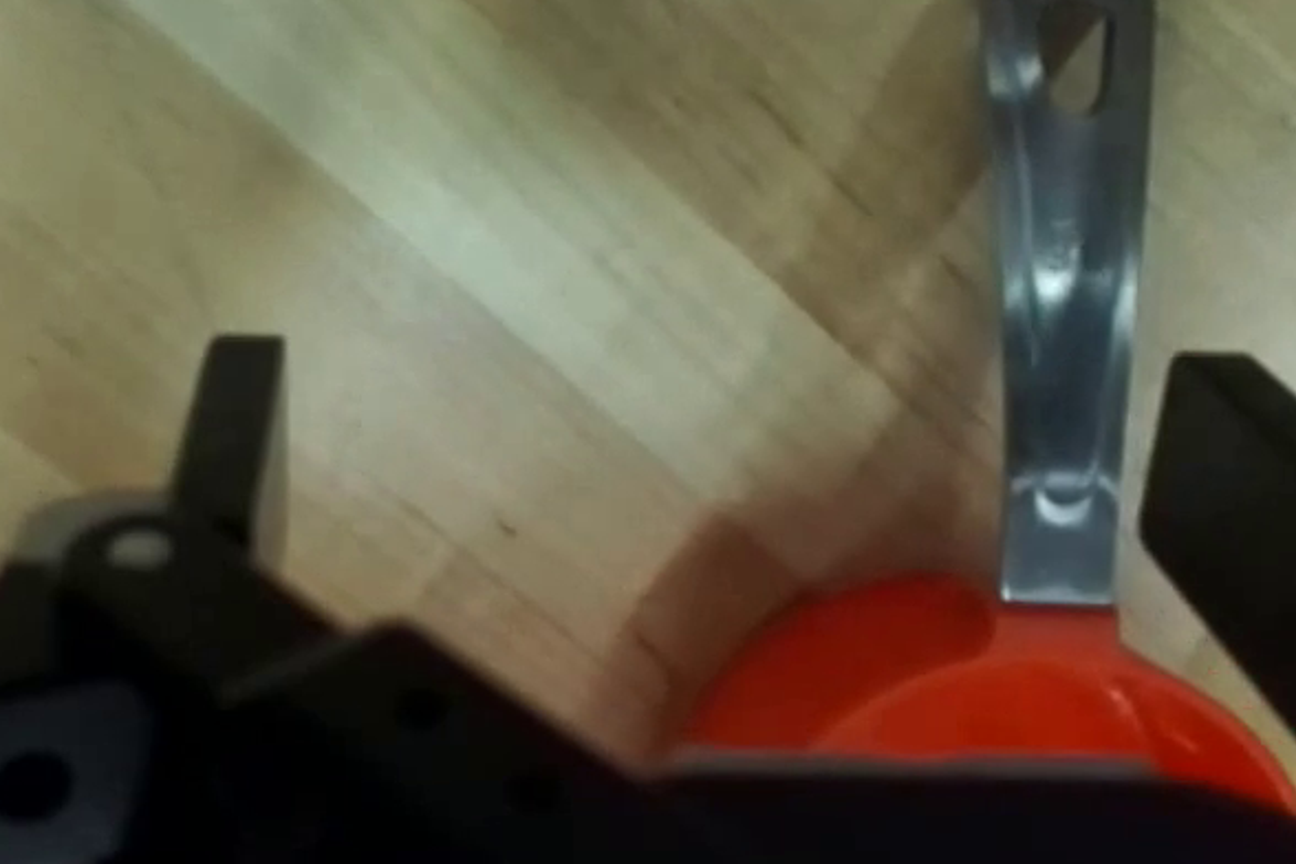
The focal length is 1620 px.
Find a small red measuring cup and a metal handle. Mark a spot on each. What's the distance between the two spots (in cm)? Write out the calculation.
Small red measuring cup: at (918, 671), depth ~ 18.3 cm
Metal handle: at (1063, 153), depth ~ 18.3 cm
Offset across the image ~ 6.1 cm
Depth offset = 18.3 - 18.3 = 0.0 cm
Distance = sqrt(offset across the image**2 + depth offset**2) = sqrt(6.1**2 + 0.0**2) = 6.1 cm
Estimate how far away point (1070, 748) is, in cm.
20.4
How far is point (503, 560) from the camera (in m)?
0.21
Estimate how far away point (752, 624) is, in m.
0.22
